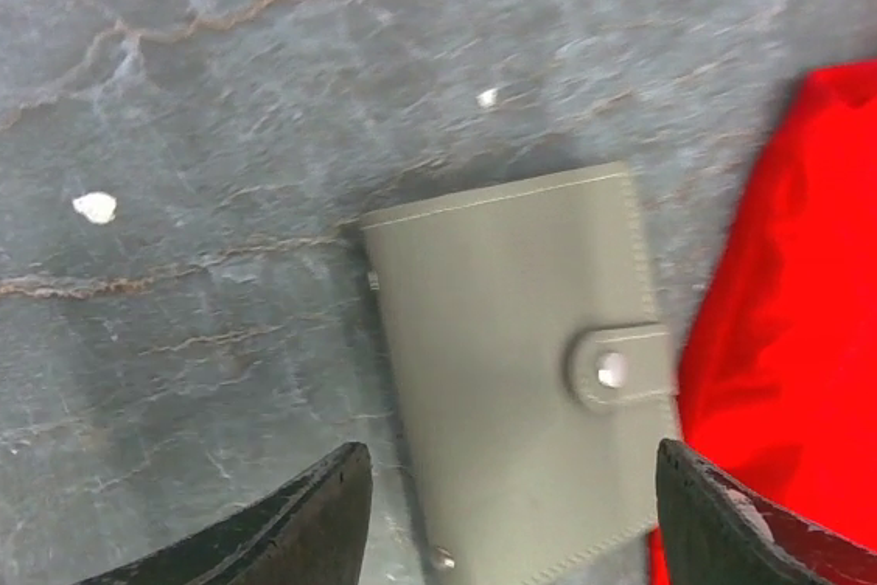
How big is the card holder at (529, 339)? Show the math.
Actual span ≈ 10.2 cm
Edges: (497, 187), (573, 565)
Span in pixels = √((573 - 497)² + (565 - 187)²) = 386 px
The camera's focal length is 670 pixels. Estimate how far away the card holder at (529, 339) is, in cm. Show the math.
Depth = focal length · actual span / span in pixels = 670 · 10.2 / 386 = 17.7 cm
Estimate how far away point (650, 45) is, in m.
0.206
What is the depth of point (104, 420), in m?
0.140
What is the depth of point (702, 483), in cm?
11.4
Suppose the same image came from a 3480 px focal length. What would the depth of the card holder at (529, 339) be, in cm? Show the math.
Depth = focal length · actual span / span in pixels = 3480 · 10.2 / 386 = 92.0 cm
